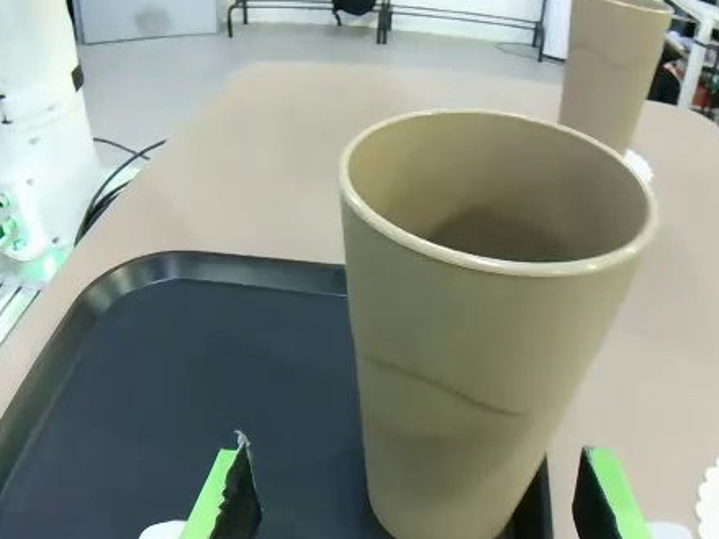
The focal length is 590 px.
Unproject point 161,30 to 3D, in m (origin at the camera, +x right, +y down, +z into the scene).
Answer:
(-1.385, -1.653, 3.731)

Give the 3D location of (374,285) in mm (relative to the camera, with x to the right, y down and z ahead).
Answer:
(4, 4, 143)

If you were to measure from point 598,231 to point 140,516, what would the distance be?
0.716ft

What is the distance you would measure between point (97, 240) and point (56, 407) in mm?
156

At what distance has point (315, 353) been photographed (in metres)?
0.32

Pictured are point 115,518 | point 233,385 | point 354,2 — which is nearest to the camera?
point 115,518

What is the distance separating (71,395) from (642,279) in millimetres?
364

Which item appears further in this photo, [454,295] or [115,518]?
[115,518]

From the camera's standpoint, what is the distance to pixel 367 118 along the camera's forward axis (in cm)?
56.5

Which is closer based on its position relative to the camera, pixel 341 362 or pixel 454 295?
pixel 454 295

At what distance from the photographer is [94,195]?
2.055 ft

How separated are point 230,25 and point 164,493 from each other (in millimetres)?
4007

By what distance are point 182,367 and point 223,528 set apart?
20.8cm

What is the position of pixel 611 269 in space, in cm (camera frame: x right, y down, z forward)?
(5.5, 0.0, 12.2)

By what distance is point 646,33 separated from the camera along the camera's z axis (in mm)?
396

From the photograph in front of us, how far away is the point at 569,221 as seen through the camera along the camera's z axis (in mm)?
186

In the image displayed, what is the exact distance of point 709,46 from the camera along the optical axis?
223.0cm

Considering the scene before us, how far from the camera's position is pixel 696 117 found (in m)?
0.64

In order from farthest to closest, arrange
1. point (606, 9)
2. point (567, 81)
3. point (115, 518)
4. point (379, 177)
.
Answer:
point (567, 81) → point (606, 9) → point (115, 518) → point (379, 177)

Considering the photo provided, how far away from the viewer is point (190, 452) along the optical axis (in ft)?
0.86

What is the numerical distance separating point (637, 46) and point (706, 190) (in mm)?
169

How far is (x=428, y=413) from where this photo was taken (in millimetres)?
160

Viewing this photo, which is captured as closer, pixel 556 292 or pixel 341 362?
pixel 556 292
